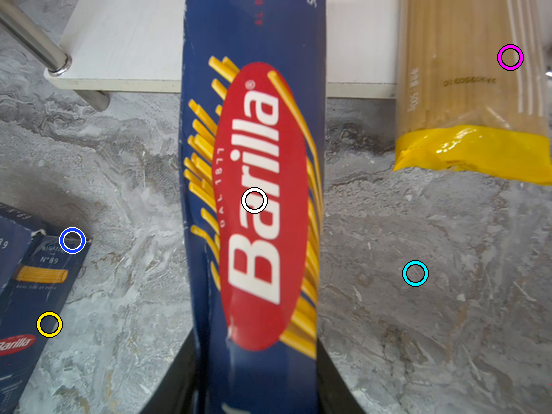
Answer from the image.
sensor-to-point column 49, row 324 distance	21.4 centimetres
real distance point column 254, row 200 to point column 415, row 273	20.3 centimetres
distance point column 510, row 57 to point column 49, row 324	43.2 centimetres
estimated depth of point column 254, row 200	7.1 centimetres
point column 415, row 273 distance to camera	22.0 centimetres
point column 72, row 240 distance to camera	21.9 centimetres
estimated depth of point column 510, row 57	16.0 centimetres
